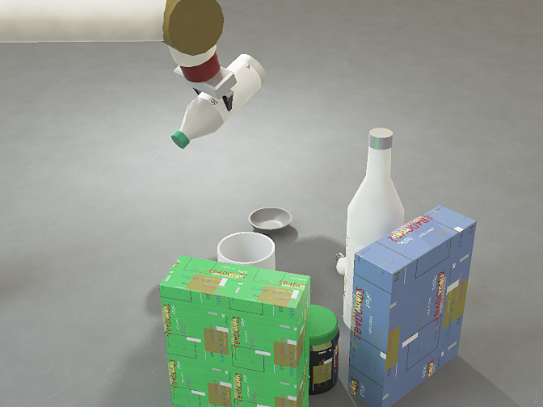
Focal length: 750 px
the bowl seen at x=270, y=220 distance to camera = 134.7 centimeters.
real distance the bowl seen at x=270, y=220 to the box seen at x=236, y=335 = 51.3 centimeters.
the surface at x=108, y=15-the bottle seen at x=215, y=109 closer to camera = The surface at x=108, y=15.
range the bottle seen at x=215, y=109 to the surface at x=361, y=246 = 39.2 centimeters.
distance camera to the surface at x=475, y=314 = 111.6 centimeters.
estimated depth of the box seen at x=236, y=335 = 84.9 centimeters.
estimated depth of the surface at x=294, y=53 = 214.8 centimeters.
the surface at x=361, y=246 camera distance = 100.9 centimeters.
